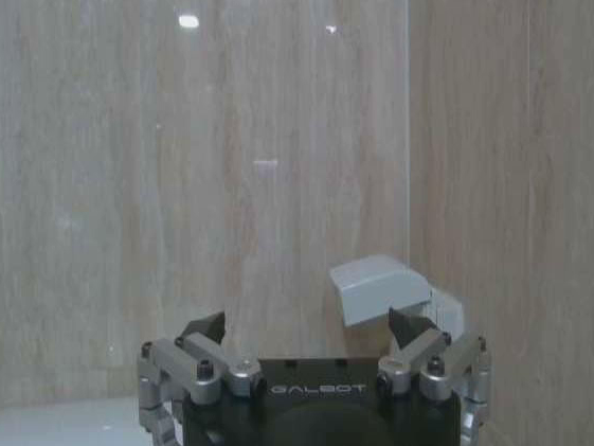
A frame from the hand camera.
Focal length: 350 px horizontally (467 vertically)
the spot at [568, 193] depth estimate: 250 mm.
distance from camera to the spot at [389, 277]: 387 mm.
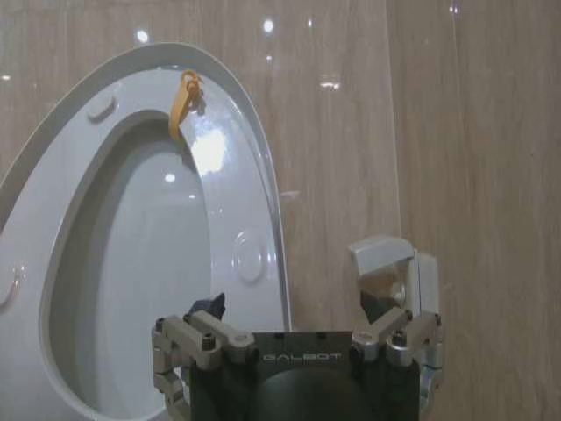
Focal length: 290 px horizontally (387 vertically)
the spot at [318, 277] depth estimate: 612 mm.
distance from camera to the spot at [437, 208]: 486 mm.
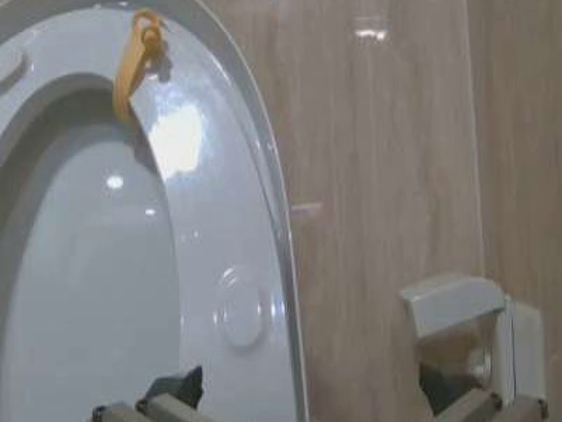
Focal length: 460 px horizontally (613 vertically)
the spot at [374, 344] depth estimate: 600 mm.
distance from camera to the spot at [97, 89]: 432 mm.
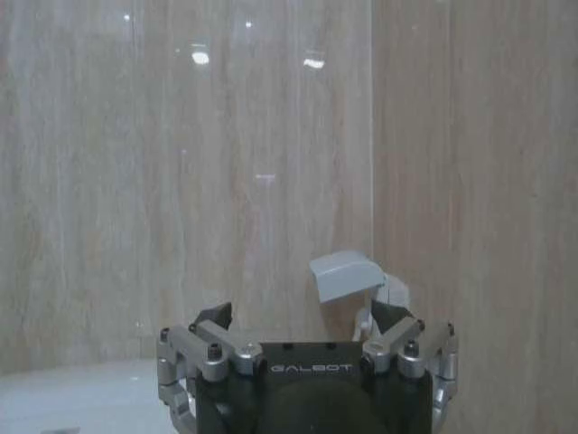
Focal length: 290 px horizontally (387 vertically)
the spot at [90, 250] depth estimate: 545 mm.
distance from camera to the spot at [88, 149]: 534 mm.
